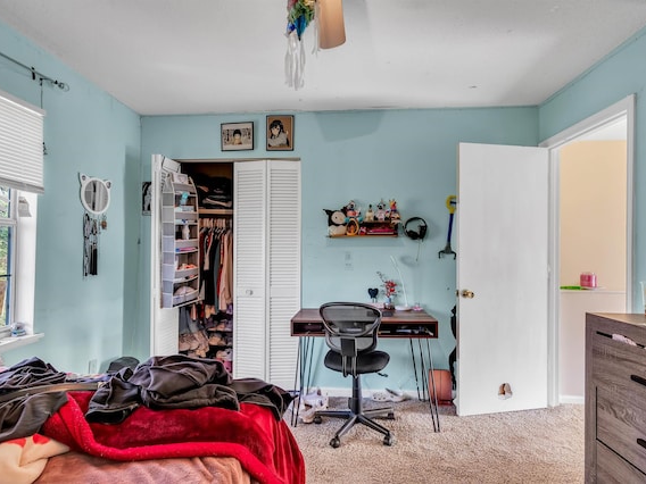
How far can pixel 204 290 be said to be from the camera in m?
3.39

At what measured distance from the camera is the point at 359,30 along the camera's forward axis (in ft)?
6.49

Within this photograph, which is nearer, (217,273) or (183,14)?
(183,14)

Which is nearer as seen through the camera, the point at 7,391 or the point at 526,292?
the point at 7,391

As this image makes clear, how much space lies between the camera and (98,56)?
88.9 inches

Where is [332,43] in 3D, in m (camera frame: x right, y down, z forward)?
(0.04, -0.87, 1.56)

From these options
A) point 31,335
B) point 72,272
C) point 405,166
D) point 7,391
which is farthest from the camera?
point 405,166

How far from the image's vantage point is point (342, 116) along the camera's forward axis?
125 inches

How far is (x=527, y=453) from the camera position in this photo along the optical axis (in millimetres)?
2248

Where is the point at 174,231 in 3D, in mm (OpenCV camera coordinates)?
(-1252, -91, 2986)

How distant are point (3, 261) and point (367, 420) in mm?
2446

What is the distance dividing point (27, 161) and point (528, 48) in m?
3.04

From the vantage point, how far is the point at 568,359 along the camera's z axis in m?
3.01

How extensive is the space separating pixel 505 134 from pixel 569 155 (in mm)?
592

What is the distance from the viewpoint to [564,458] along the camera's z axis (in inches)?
87.2

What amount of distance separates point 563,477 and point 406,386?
126 centimetres

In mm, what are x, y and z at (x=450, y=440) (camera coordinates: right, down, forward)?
(849, 1319, 2387)

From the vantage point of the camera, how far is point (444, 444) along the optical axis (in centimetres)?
233

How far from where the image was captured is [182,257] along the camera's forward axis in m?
3.28

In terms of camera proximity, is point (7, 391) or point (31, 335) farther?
point (31, 335)

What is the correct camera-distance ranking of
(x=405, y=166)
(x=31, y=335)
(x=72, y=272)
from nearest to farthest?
(x=31, y=335) < (x=72, y=272) < (x=405, y=166)

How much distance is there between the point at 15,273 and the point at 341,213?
228 centimetres

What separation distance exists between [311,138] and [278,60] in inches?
37.5
